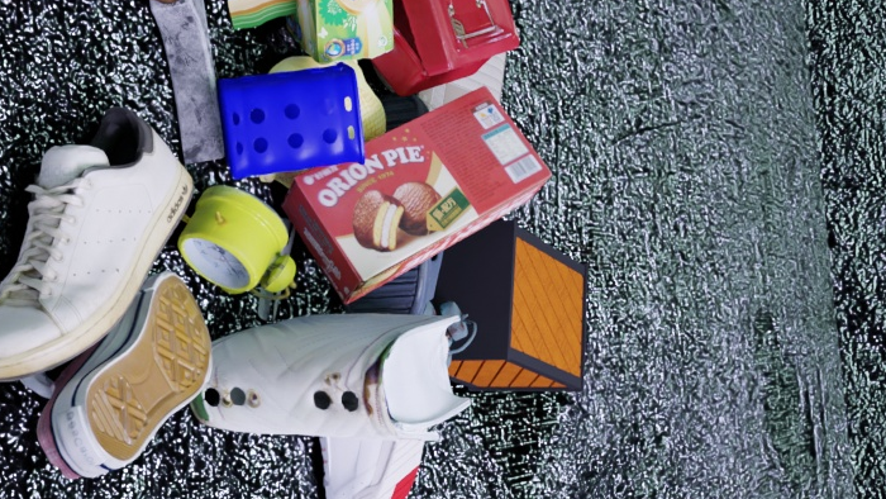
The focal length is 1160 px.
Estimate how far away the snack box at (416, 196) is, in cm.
108.4
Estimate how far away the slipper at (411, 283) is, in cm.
116.9
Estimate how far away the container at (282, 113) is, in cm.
100.2
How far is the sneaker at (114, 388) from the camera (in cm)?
84.3
